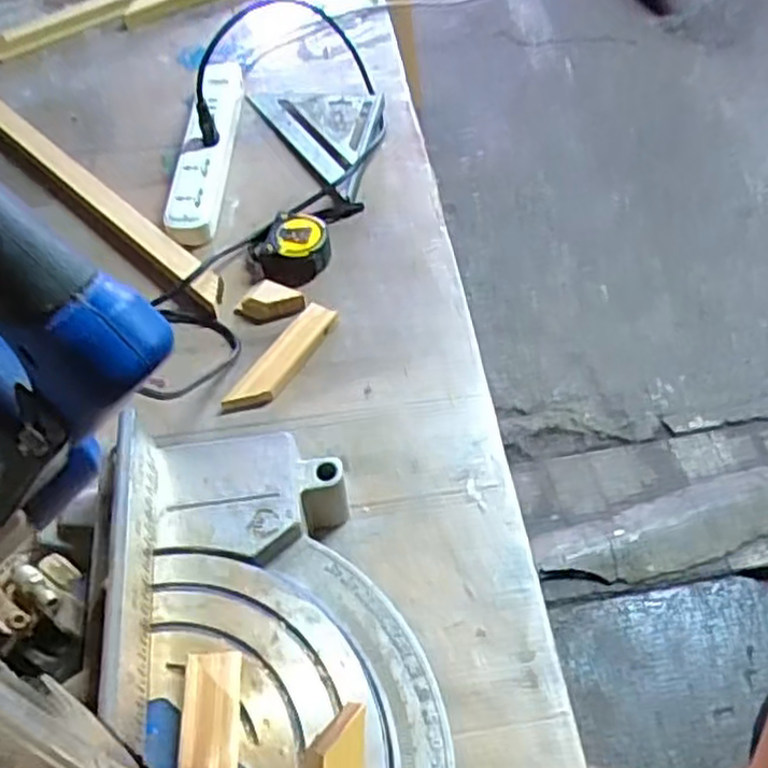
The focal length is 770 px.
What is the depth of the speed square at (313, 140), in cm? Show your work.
Endpoints: (246, 99), (383, 99)
True span ≈ 16.5 cm
Span in the image = 383 − 246 = 137 px
Distance from the camera = focal length × true span / span in the image = 770 × 16.5 / 137 = 92.7 cm
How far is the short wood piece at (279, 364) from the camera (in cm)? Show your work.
Endpoints: (327, 307), (234, 412)
True span ≈ 13.3 cm
Span in the image = √((327 − 234)² + (412 − 307)²) = 140 px
Distance from the camera = focal length × true span / span in the image = 770 × 13.3 / 140 = 73.2 cm
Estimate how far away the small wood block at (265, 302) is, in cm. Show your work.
Endpoints: (234, 313), (302, 293)
True span ≈ 7.1 cm
Span in the image = √((302 − 234)² + (313 − 293)²) = 71 px
Distance from the camera = focal length × true span / span in the image = 770 × 7.1 / 71 = 77.0 cm
